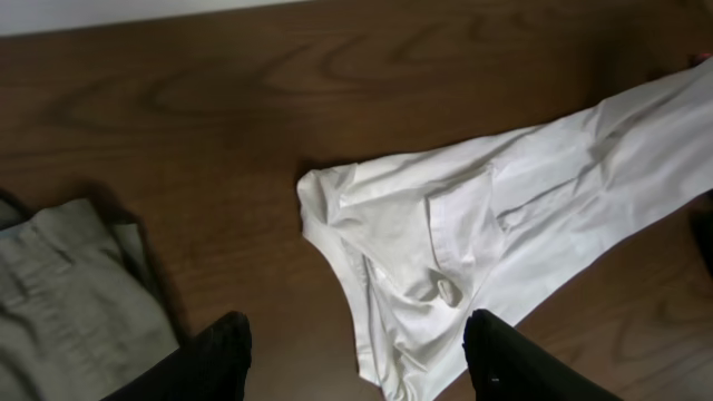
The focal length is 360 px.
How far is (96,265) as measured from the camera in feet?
0.891

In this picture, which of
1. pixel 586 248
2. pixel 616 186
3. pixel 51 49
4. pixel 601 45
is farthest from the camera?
pixel 601 45

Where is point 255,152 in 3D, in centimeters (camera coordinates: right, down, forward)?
(-11.5, -5.4, 40.1)

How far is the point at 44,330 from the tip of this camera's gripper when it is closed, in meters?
0.268

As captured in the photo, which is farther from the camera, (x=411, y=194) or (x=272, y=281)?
(x=411, y=194)

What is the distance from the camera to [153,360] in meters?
0.273

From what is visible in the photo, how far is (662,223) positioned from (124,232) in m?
0.680

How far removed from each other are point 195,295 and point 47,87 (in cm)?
26.4

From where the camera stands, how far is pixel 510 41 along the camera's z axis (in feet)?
1.791

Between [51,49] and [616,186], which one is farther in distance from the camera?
[616,186]

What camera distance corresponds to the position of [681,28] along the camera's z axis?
2.170 ft

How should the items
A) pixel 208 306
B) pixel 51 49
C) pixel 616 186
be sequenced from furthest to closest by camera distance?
pixel 616 186
pixel 51 49
pixel 208 306

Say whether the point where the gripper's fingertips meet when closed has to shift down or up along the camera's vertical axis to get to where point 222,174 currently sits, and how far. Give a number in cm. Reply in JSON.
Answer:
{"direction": "up", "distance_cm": 6.2}

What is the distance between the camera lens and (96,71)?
383mm

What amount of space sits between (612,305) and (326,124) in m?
0.428

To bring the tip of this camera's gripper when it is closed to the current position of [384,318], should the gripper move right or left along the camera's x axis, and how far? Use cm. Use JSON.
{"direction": "right", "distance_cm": 2.7}

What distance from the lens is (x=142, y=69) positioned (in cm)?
39.6

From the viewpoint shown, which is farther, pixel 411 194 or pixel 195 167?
pixel 411 194

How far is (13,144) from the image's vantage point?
34.5 cm

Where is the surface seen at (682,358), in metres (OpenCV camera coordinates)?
(0.417, 0.203, 0.462)

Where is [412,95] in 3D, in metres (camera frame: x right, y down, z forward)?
(0.070, -0.138, 0.474)

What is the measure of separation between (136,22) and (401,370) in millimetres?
481

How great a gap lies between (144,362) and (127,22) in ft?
1.203

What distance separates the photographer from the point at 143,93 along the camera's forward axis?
0.389m

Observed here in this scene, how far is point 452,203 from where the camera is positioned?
16.33 inches

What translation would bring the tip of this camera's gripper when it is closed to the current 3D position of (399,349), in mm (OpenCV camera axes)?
(41, 114, 263)

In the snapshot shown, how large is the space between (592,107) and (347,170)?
1.340ft
